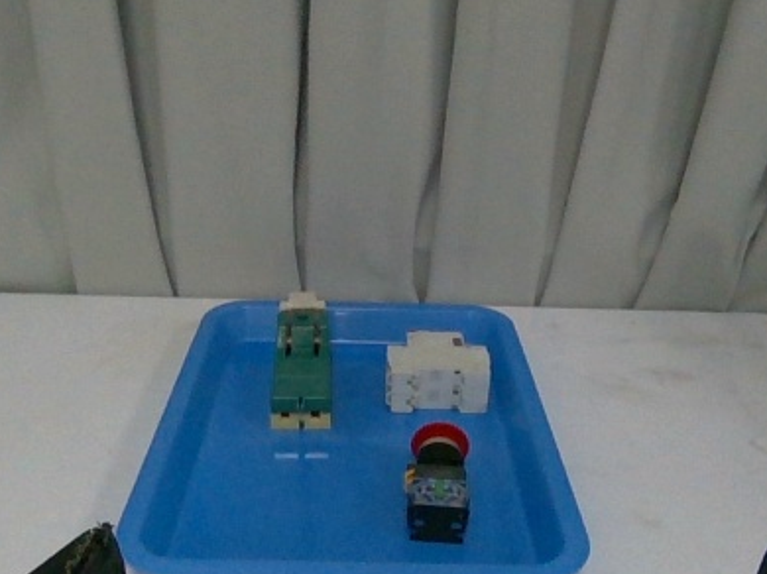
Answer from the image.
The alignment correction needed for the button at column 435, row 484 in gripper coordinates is 2 inches right and 9 inches down.
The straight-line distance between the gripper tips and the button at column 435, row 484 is 15 inches.
